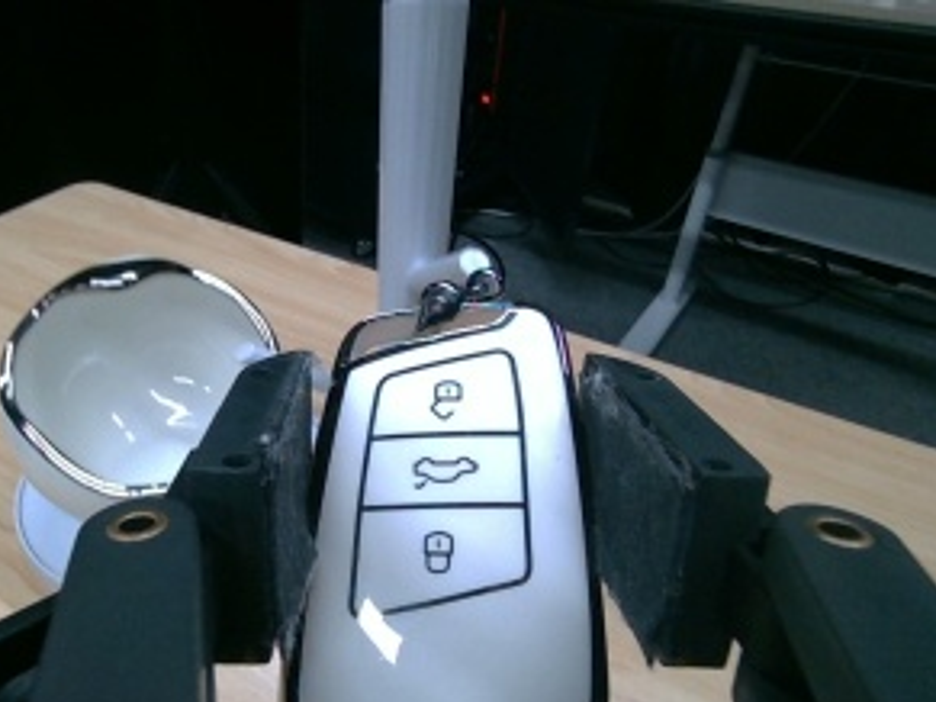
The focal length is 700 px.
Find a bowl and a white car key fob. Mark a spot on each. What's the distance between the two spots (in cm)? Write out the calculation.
Bowl: pixel (130, 378), depth ~ 37.1 cm
White car key fob: pixel (448, 565), depth ~ 8.7 cm
Gap in the image plane ~ 14.7 cm
Depth gap = 37.1 - 8.7 = 28.4 cm
Distance = sqrt(gap in the image plane**2 + depth gap**2) = sqrt(14.7**2 + 28.4**2) = 32.0 cm
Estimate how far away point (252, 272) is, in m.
0.577
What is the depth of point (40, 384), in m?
0.331
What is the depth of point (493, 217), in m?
2.032
